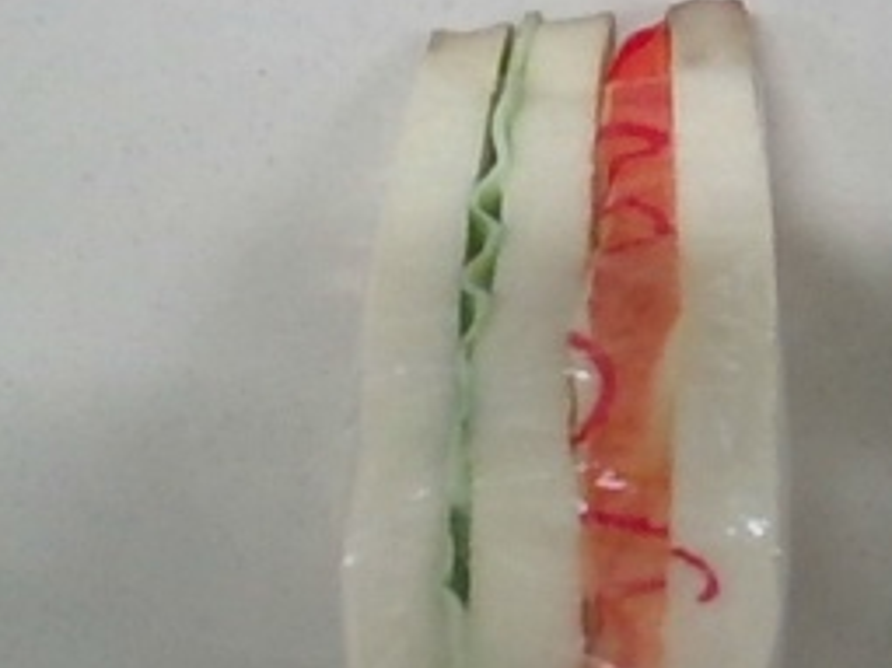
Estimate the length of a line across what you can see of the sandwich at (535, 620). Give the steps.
Physical size ≈ 4.9 cm
Endpoints: (344, 620), (781, 620)
Apparent size = 781 − 344 = 437 px
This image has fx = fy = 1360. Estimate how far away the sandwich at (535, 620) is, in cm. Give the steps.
Distance = focal length × physical size ÷ apparent size = 1360 × 4.9 ÷ 437 = 15.2 cm
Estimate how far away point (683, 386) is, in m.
0.162
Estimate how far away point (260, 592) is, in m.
0.226
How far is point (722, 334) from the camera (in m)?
0.165
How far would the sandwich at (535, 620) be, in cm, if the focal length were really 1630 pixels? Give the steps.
Distance = focal length × physical size ÷ apparent size = 1630 × 4.9 ÷ 437 = 18.3 cm
